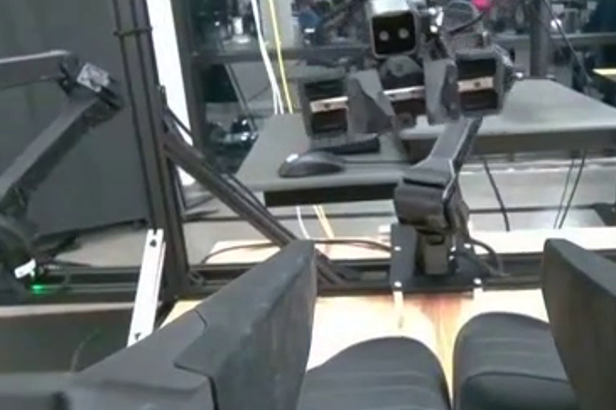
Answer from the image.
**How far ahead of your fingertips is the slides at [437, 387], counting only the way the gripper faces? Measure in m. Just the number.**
0.135

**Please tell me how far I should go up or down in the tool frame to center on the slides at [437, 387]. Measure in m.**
0.155 down

